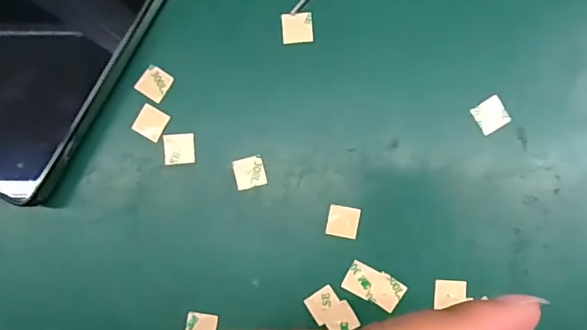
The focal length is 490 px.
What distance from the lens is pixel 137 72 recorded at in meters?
0.27

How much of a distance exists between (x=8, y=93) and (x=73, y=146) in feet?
0.13

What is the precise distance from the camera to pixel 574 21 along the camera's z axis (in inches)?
9.30

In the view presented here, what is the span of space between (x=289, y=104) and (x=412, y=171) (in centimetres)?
7.1

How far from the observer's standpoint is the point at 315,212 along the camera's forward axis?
0.25 m

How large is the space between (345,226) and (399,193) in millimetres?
32

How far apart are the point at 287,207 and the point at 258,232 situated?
19 millimetres

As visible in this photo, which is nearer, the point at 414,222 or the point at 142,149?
the point at 414,222

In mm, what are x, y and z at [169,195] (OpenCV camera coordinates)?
(-62, 16, 262)

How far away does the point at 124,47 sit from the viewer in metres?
0.26

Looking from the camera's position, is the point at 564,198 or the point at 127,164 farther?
the point at 127,164

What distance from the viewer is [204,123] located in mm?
262

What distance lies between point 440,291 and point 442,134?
7.8 cm

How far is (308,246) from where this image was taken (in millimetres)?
247

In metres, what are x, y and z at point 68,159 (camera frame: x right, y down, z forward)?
(-0.111, -0.002, 0.265)

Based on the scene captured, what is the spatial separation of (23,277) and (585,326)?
0.935 feet

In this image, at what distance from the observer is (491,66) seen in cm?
24.1

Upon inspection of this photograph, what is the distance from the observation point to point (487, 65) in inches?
9.50

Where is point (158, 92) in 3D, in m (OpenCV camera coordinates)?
(-0.068, -0.037, 0.266)

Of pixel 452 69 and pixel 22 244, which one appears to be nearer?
pixel 452 69

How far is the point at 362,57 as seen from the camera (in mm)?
251
